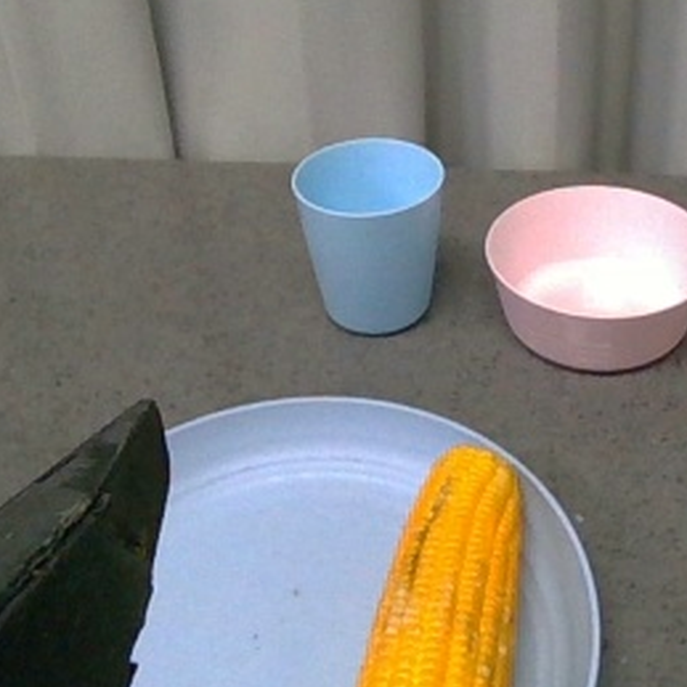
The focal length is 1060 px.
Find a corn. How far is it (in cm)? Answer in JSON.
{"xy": [436, 629], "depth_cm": 34.3}
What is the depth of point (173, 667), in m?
0.386
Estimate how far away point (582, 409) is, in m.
0.509
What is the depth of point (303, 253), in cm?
62.7
